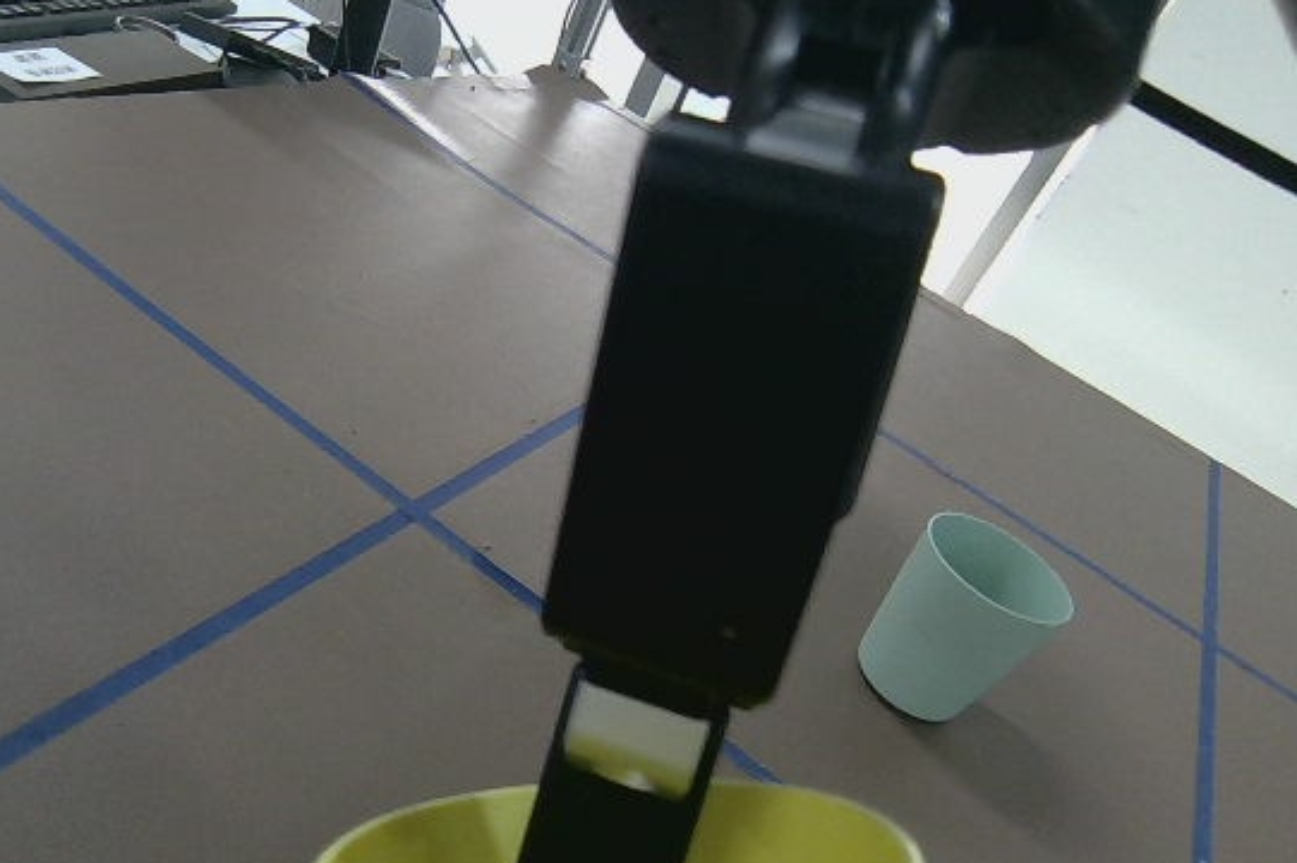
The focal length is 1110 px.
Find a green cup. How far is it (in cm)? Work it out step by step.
Location: (976, 602)
Endpoints: (913, 714), (1018, 540)
Size in the image = sqrt((1018 - 913)^2 + (714 - 540)^2) = 203 px
True size: about 10.1 cm
Depth = focal length * true size / size in the image = 1110 * 10.1 / 203 = 55.2 cm
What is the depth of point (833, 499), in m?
0.124
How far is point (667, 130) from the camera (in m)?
0.118
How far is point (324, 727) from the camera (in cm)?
41.2
